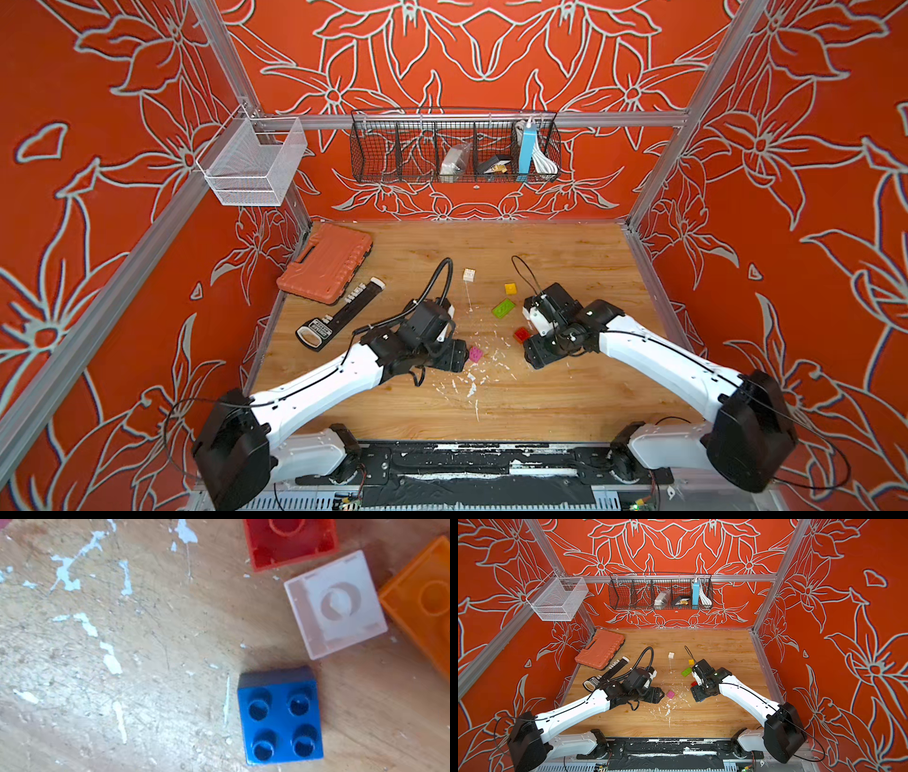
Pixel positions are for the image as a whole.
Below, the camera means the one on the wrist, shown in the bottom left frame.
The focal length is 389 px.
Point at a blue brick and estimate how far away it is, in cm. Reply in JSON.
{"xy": [280, 715], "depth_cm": 15.7}
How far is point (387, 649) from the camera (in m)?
0.168
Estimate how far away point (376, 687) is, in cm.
17.1
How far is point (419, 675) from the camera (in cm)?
16.9
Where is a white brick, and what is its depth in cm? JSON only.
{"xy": [335, 604], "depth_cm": 15.4}
